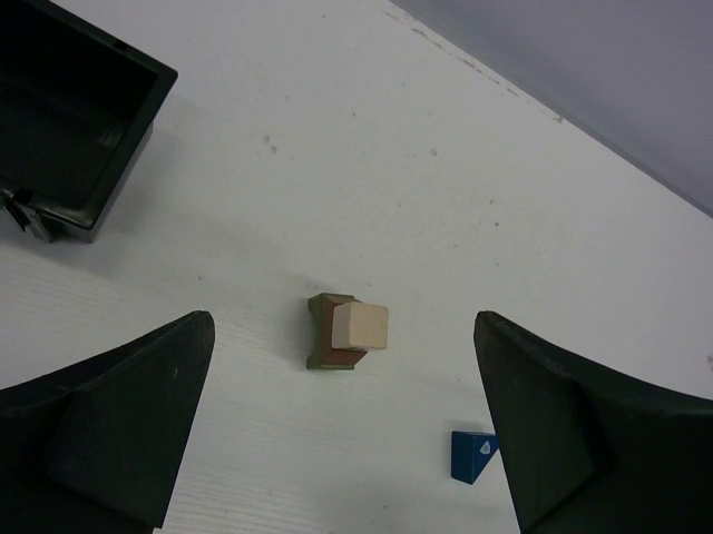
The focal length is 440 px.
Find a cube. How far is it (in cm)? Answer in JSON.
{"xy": [360, 325], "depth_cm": 29.4}
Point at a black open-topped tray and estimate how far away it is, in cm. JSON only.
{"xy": [82, 95], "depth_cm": 31.1}
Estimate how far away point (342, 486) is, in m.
0.347
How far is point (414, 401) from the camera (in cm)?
39.5
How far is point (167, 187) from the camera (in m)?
0.335
